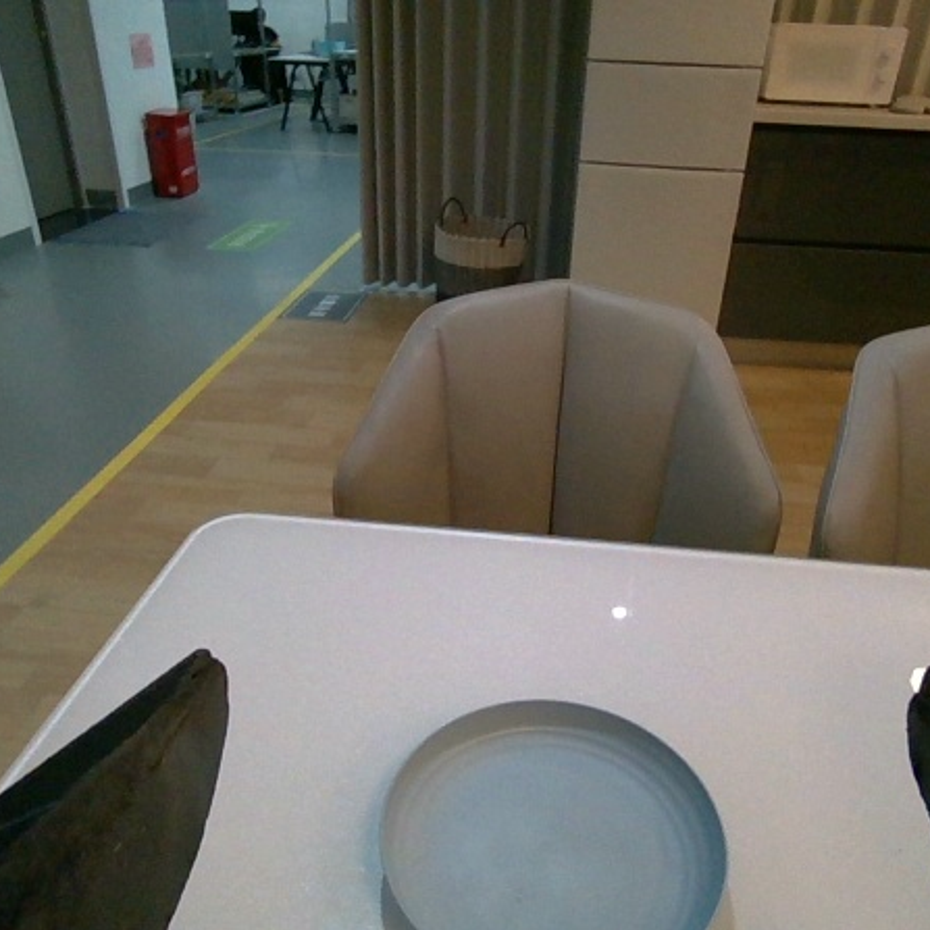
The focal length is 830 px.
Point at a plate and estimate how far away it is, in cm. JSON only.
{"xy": [556, 858], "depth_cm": 48.1}
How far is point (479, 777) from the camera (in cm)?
53.2
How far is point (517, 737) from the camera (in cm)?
56.2
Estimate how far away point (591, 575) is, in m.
0.771
